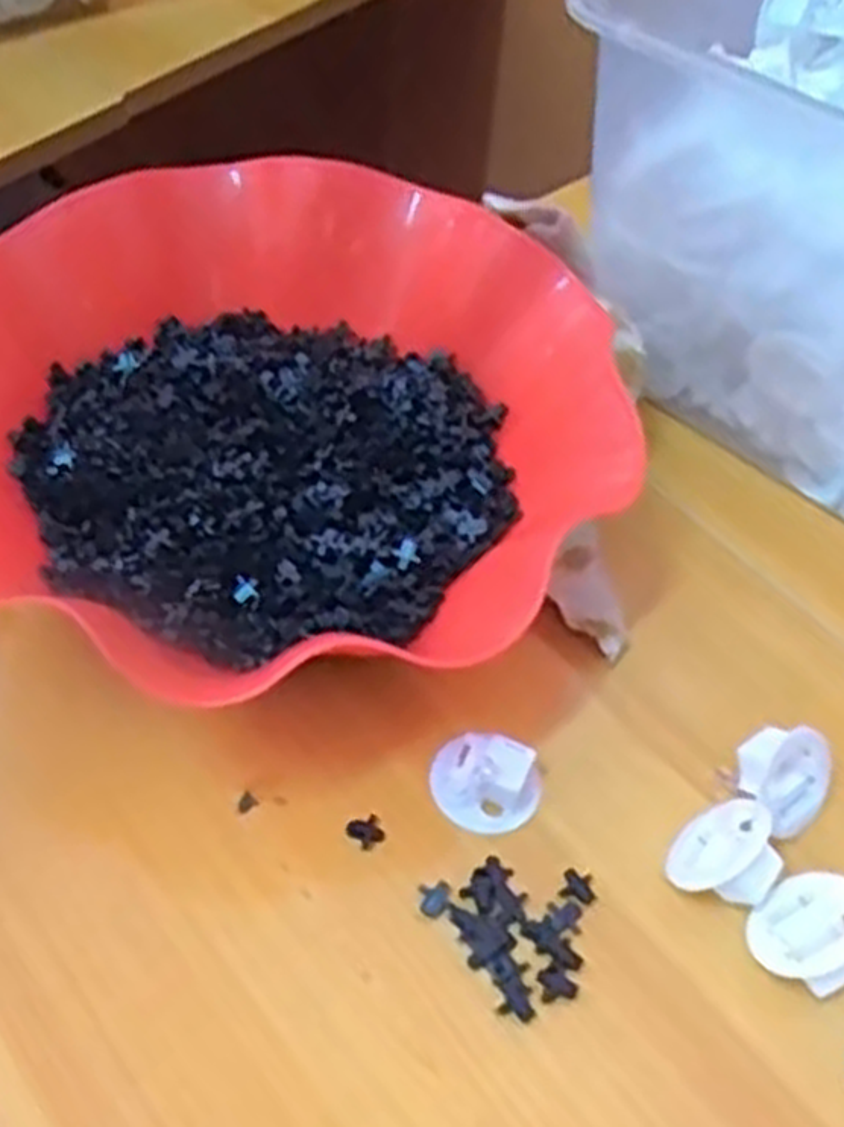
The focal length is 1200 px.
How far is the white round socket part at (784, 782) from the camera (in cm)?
34.9
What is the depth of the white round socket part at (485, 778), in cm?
35.1
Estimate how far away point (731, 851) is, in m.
0.324
